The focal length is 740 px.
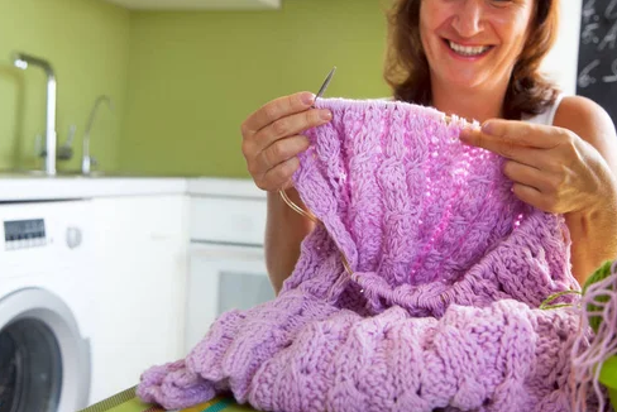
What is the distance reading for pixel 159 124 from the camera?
306 cm

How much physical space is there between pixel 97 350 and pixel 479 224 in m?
1.58

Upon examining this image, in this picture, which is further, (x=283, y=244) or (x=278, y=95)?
(x=278, y=95)

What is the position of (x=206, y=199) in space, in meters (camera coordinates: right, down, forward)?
(-0.33, -0.02, 2.42)

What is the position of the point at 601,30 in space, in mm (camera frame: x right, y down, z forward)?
(888, -532, 2227)

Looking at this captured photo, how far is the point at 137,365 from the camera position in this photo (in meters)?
2.27

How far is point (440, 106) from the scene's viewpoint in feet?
3.88

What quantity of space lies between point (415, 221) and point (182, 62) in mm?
2447

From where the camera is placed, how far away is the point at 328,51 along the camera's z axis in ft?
9.33

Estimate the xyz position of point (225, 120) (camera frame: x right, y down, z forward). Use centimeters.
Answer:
(-33, -34, 297)

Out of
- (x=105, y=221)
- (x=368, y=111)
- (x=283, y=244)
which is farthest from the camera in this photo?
(x=105, y=221)

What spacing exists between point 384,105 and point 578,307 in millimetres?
274

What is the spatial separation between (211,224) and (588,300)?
1974 mm

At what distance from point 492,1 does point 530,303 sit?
0.56 metres

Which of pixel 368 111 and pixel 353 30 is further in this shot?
pixel 353 30

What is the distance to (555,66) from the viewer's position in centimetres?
223

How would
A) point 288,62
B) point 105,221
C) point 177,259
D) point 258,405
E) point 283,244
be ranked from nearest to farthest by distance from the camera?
1. point 258,405
2. point 283,244
3. point 105,221
4. point 177,259
5. point 288,62

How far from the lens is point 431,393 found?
0.53m

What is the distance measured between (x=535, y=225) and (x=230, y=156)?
2.32m

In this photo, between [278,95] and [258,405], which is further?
[278,95]

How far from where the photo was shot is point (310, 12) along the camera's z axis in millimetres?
2856

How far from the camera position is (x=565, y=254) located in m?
0.71

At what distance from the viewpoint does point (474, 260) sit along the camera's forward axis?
742 millimetres
